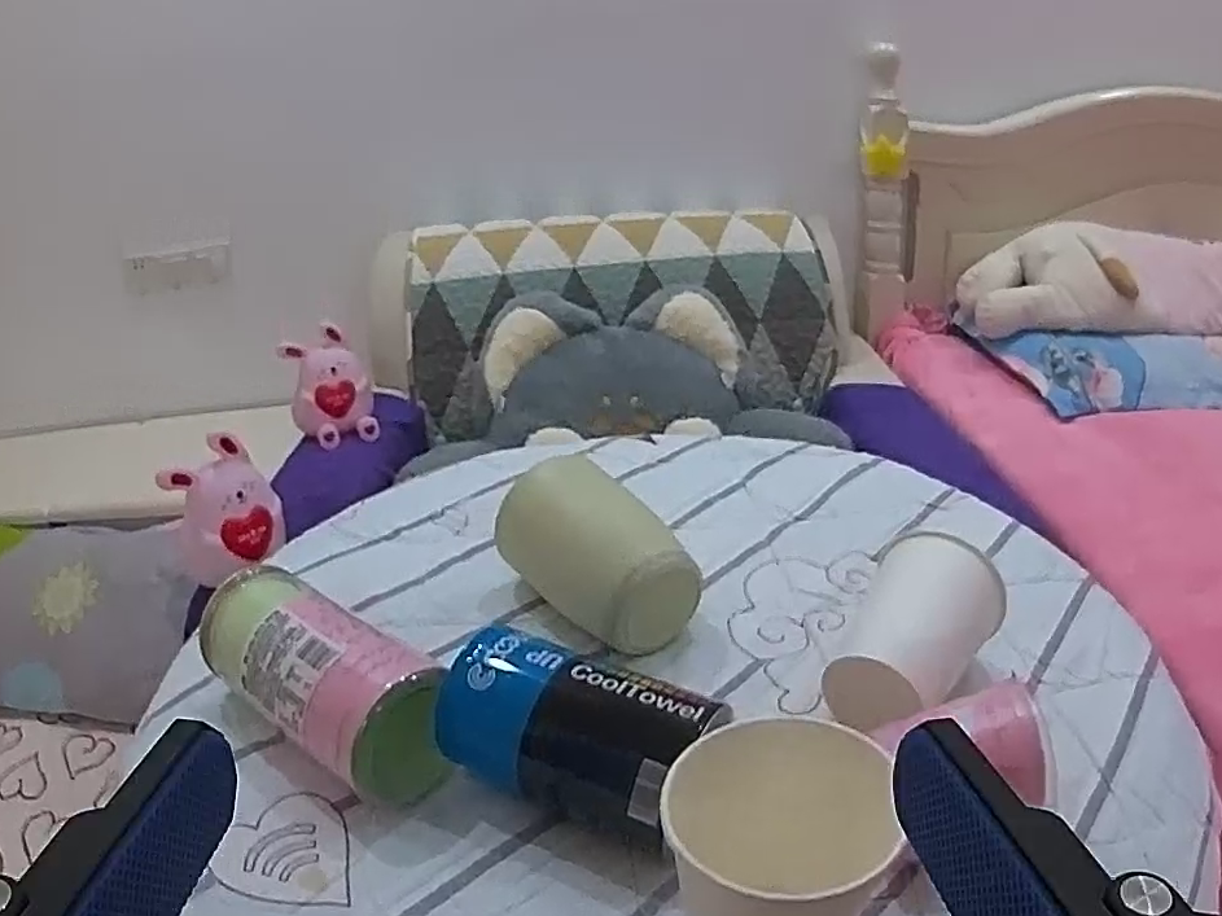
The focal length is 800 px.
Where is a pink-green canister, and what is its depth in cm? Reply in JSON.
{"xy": [316, 680], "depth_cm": 31.0}
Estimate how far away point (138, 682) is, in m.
0.94
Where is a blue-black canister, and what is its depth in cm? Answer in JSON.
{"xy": [577, 740], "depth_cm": 28.5}
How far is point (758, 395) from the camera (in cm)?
111.9
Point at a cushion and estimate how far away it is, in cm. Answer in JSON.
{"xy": [613, 306], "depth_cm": 116.1}
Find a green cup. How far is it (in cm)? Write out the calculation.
Location: (598, 551)
Edges: (513, 481), (683, 631)
Apparent size = sqrt((683 - 513)^2 + (631 - 481)^2) = 227 px
Real size: about 12.2 cm
Distance = focal length * real size / apparent size = 800 * 12.2 / 227 = 43.0 cm
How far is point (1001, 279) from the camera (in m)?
1.15
